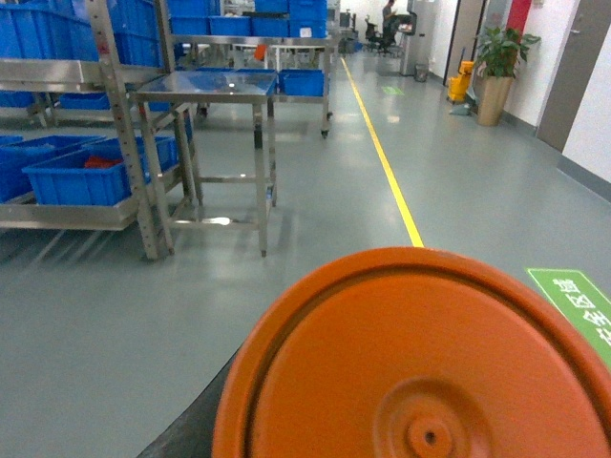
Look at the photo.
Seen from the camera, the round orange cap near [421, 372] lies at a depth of 0.075m.
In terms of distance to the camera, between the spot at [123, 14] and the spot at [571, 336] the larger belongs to the spot at [123, 14].
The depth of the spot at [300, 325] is 0.080m.
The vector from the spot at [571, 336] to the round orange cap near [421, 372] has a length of 0.029m.
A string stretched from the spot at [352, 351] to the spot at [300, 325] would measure 0.012m.
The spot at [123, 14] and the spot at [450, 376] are 2.020m apart.
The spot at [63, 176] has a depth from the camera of 1.503m.
